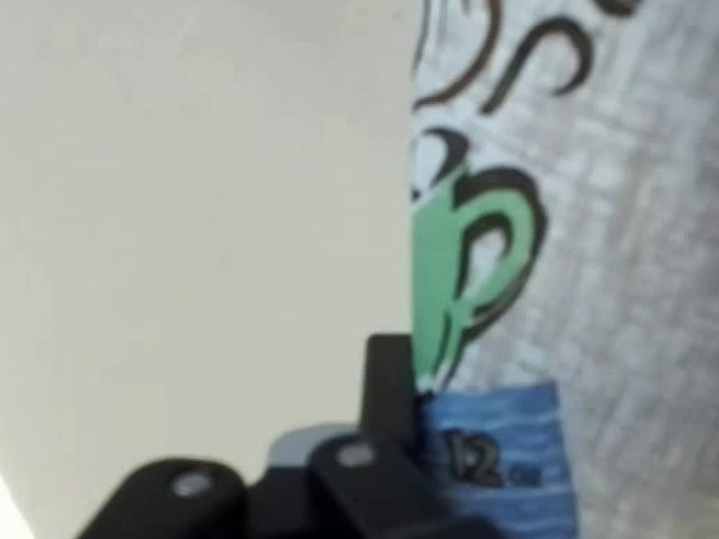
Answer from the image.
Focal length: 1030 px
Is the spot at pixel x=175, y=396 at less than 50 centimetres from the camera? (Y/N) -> Y.
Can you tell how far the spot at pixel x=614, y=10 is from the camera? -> That's 10.4 centimetres.
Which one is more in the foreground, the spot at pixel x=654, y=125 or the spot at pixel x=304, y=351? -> The spot at pixel x=654, y=125.
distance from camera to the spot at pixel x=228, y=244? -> The depth is 23.1 centimetres.
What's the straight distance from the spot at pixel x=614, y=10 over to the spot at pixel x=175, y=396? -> Best guess: 16.2 centimetres.
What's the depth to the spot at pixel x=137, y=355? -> It's 23.8 centimetres away.
